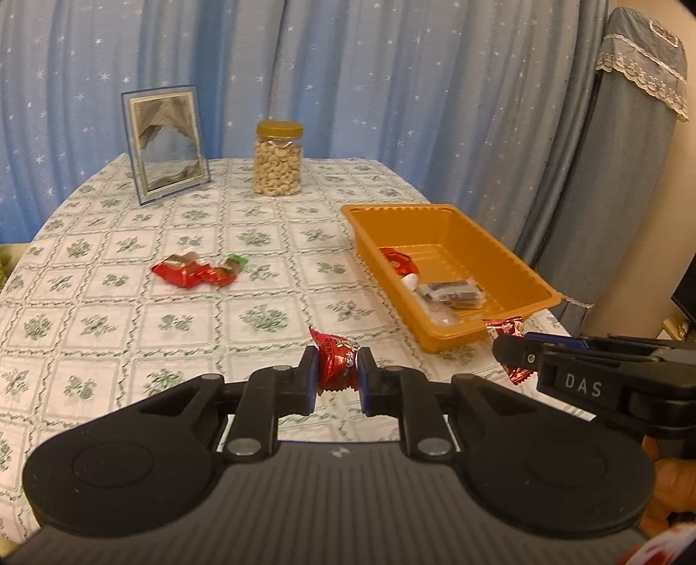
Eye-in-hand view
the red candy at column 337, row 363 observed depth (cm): 13.8
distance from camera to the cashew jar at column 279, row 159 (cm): 58.3
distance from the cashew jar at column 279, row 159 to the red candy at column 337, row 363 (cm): 52.6
